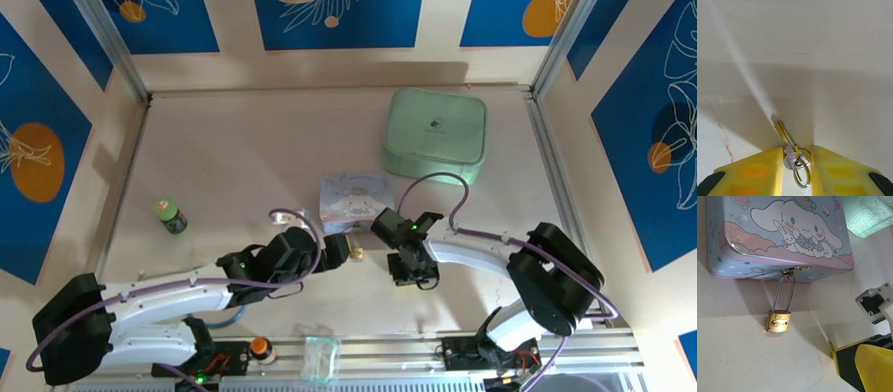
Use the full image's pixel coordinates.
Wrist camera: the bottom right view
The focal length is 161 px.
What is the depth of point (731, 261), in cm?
14.3
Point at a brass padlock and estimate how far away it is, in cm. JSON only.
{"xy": [777, 320], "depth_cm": 19.6}
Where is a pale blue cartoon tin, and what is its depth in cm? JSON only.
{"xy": [776, 232], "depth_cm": 14.8}
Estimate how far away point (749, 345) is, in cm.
18.9
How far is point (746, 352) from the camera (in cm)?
18.6
